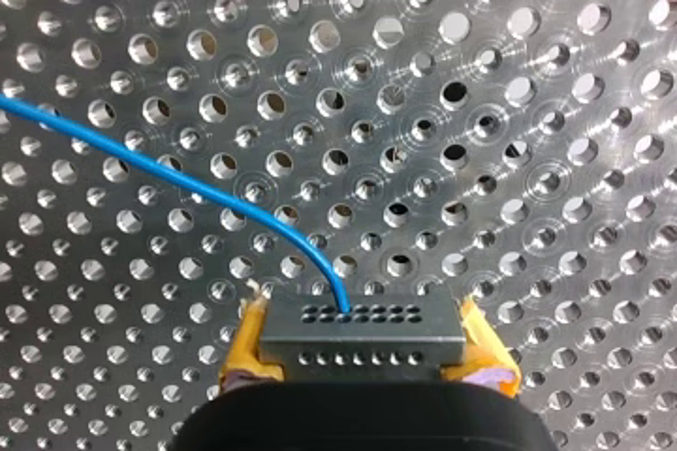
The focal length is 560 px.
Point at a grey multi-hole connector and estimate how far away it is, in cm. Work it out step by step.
Location: (397, 339)
Edge pixels: (262, 336), (463, 338)
Span in pixels = √((463 - 262)² + (338 - 336)²) = 201 px
Real span ≈ 4.0 cm
Distance from the camera = focal length × real span / span in pixels = 560 × 4.0 / 201 = 11.1 cm
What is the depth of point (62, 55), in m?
0.190
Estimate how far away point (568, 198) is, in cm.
19.1
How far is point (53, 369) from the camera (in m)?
0.249
